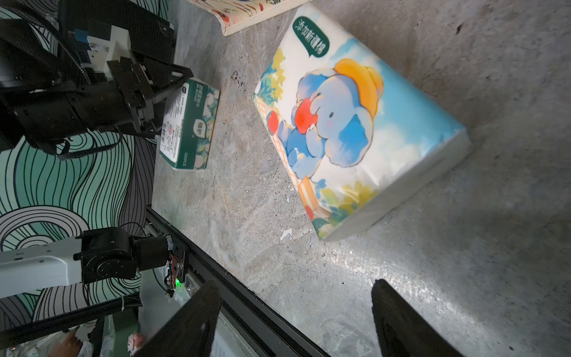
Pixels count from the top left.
Question: What lateral offset do the fingertips have to make up to be aligned with the elephant-print pack at [349, 123], in cm?
Answer: 3.3 cm right.

Question: would 3 cm of forward travel leave the gripper short of the elephant-print pack at [349, 123]
Answer: yes

